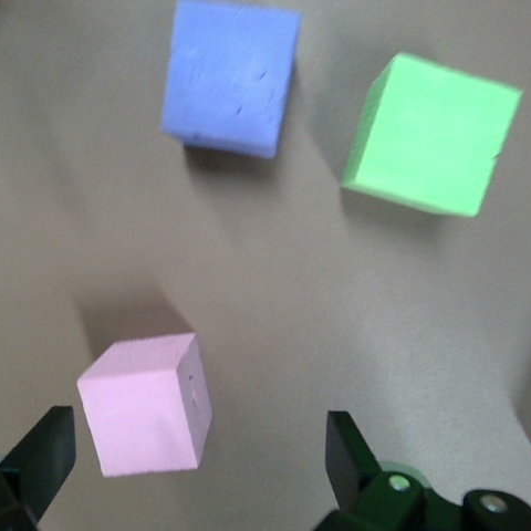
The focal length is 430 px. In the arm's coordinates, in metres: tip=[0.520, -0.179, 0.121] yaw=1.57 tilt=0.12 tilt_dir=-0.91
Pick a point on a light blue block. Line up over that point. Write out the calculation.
Light blue block: at (232, 52)
Spot straight below the gripper: (231, 330)
Offset right in the image ≈ 0.010 m
Offset up in the image ≈ 0.157 m
Image right, in the arm's axes = (cos(yaw), sin(yaw)) = (cos(1.57), sin(1.57)) = (0.001, 1.000)
Image up, in the arm's axes = (-sin(yaw), cos(yaw)) = (-1.000, 0.001)
Move = offset right * image right + offset up * image up = 0.010 * (0.001, 1.000) + 0.157 * (-1.000, 0.001) = (-0.157, 0.010) m
Target = tip + move = (0.520, -0.179) + (-0.157, 0.010) = (0.363, -0.169) m
Length of the move = sqrt((-0.157)^2 + 0.010^2) = 0.157 m
Lined up to begin with (within 0.02 m)? 0.157 >= 0.02, so no
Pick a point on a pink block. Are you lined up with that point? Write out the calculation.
Pink block: at (144, 389)
Spot straight below the gripper: (231, 330)
Offset right in the image ≈ -0.044 m
Offset up in the image ≈ -0.017 m
Image right, in the arm's axes = (cos(yaw), sin(yaw)) = (cos(1.57), sin(1.57)) = (0.001, 1.000)
Image up, in the arm's axes = (-sin(yaw), cos(yaw)) = (-1.000, 0.001)
Move = offset right * image right + offset up * image up = -0.044 * (0.001, 1.000) + (-0.017) * (-1.000, 0.001) = (0.017, -0.044) m
Target = tip + move = (0.520, -0.179) + (0.017, -0.044) = (0.537, -0.223) m
Length of the move = sqrt(0.017^2 + (-0.044)^2) = 0.047 m
Lined up (within 0.02 m)? 0.047 >= 0.02, so no
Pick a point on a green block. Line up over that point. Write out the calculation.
Green block: at (435, 122)
Spot straight below the gripper: (231, 330)
Offset right in the image ≈ 0.104 m
Offset up in the image ≈ 0.121 m
Image right, in the arm's axes = (cos(yaw), sin(yaw)) = (cos(1.57), sin(1.57)) = (0.001, 1.000)
Image up, in the arm's axes = (-sin(yaw), cos(yaw)) = (-1.000, 0.001)
Move = offset right * image right + offset up * image up = 0.104 * (0.001, 1.000) + 0.121 * (-1.000, 0.001) = (-0.121, 0.104) m
Target = tip + move = (0.520, -0.179) + (-0.121, 0.104) = (0.399, -0.075) m
Length of the move = sqrt((-0.121)^2 + 0.104^2) = 0.160 m
Lined up to begin with (within 0.02 m)? 0.160 >= 0.02, so no
